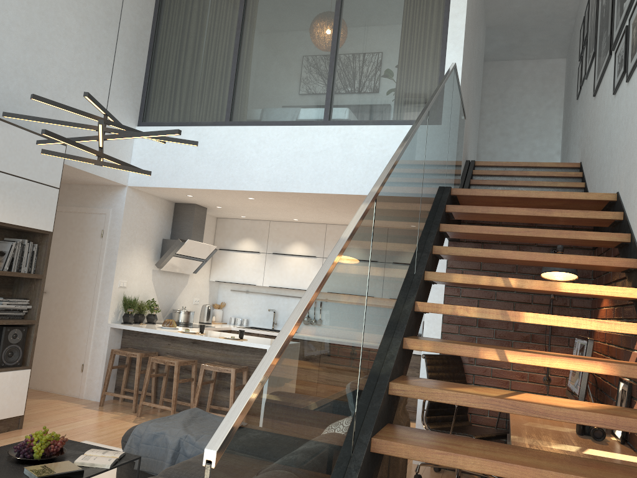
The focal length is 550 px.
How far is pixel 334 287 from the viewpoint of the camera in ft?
5.32

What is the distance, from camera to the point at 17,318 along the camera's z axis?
4690mm

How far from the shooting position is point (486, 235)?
3523 mm

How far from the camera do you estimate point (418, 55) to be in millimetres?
5432

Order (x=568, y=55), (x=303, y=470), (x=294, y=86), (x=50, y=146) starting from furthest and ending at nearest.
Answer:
(x=568, y=55) > (x=294, y=86) > (x=50, y=146) > (x=303, y=470)

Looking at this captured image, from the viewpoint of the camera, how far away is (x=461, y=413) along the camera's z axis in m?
4.68

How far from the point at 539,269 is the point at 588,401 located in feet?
3.69

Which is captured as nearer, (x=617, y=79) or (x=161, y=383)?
(x=617, y=79)

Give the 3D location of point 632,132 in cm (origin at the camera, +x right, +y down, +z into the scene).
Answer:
(192, -65, 337)

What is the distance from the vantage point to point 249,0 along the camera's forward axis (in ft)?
20.2

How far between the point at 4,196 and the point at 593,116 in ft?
17.2

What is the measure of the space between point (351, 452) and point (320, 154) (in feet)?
13.0

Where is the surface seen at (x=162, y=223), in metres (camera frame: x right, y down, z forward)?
(-1.96, -0.19, 6.95)

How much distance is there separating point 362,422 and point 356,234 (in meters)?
0.74

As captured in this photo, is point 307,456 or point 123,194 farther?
point 123,194

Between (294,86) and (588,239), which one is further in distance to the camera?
(294,86)

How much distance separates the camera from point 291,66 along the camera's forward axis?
19.2 ft

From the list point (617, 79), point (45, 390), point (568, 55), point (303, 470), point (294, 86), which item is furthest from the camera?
point (568, 55)

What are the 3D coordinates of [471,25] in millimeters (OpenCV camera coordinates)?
(1621, -2268, 5854)

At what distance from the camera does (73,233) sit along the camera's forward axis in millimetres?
6423

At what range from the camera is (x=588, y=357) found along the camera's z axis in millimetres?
2481

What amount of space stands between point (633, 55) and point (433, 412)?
2.94 meters

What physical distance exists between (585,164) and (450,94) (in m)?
2.33
